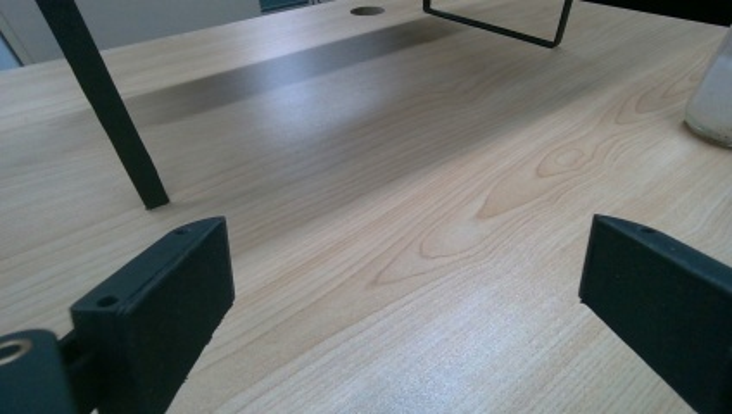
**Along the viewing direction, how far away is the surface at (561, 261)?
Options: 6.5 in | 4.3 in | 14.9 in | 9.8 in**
9.8 in

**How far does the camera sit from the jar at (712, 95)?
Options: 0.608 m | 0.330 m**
0.330 m

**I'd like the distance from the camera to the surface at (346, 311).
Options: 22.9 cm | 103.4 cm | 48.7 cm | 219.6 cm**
22.9 cm

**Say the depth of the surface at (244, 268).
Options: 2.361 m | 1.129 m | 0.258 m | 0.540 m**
0.258 m

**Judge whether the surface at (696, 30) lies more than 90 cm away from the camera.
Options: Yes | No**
No

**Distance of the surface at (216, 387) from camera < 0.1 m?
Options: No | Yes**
No

